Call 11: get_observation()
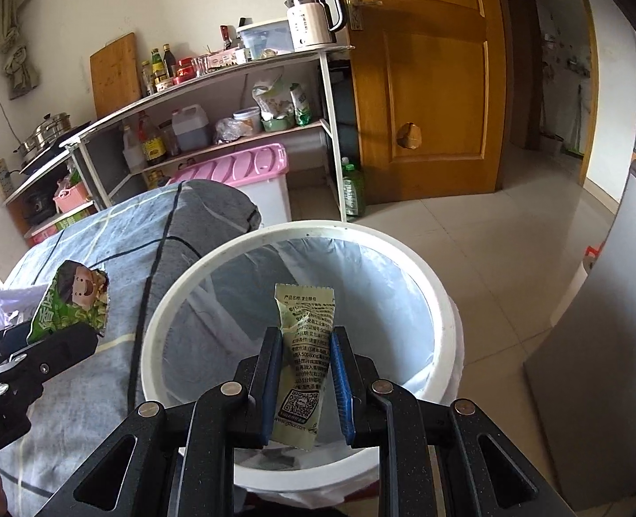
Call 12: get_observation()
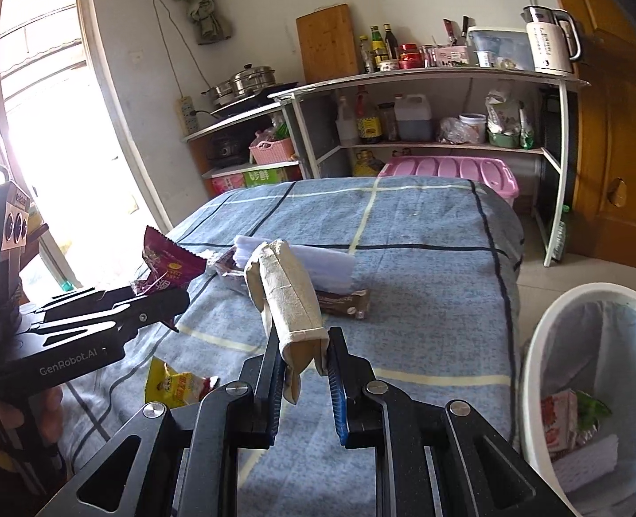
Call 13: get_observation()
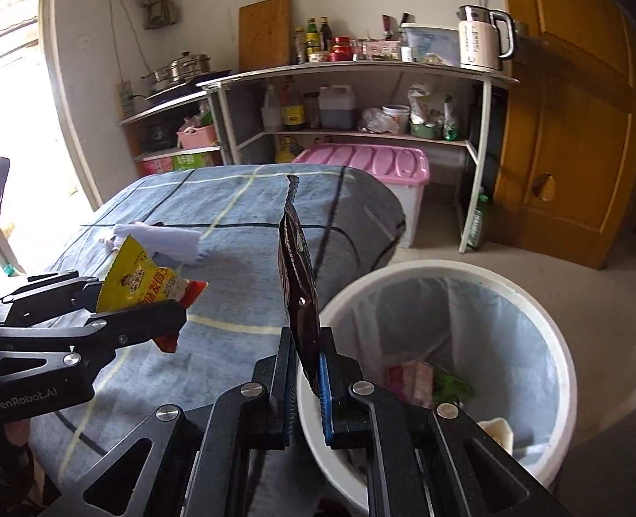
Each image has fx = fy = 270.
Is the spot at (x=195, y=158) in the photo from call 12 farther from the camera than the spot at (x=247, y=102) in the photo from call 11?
Yes.
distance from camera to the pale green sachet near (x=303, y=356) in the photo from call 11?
11.2 cm.
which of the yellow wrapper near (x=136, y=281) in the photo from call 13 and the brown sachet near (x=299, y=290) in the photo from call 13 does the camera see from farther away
The yellow wrapper.
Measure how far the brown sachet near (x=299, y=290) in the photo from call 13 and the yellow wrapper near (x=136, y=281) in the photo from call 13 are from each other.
9.2 cm.
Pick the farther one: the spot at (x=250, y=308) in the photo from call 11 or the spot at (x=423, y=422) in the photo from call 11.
The spot at (x=250, y=308) in the photo from call 11.
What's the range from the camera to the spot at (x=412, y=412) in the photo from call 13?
6.9 cm.
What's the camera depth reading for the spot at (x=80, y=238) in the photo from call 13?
38.7 cm.
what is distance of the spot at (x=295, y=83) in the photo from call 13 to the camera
111.6 cm.
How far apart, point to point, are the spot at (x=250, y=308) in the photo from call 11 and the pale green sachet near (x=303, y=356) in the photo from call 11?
20.6 cm.
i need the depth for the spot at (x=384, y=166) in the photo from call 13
94.6 cm.
